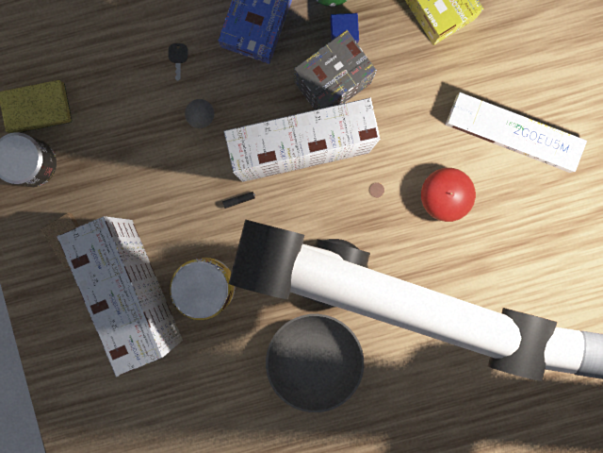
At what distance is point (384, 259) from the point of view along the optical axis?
204.4cm

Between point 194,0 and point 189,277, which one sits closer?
point 189,277

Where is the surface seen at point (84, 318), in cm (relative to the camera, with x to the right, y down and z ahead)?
(-29.6, 12.5, 204.3)

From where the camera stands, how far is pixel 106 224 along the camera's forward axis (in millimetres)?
1749

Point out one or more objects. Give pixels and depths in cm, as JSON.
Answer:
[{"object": "can", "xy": [25, 160], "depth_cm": 192.3}, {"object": "key", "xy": [178, 57], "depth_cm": 204.3}]

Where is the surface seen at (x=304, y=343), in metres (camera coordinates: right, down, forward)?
(0.004, 0.158, 2.038)

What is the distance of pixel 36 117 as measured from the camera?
6.592 feet

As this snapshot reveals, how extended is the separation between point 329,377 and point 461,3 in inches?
20.92

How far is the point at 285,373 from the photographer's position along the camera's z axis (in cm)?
203.4

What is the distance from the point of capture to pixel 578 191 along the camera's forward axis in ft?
6.708

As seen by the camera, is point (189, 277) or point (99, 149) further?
point (99, 149)

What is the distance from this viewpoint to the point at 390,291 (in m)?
1.757

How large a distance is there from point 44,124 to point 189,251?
0.260 metres

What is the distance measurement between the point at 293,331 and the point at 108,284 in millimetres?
362

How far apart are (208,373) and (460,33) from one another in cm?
57.6

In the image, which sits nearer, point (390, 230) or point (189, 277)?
point (189, 277)

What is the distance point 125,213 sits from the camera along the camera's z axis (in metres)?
2.044

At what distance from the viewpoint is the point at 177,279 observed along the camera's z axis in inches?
74.59
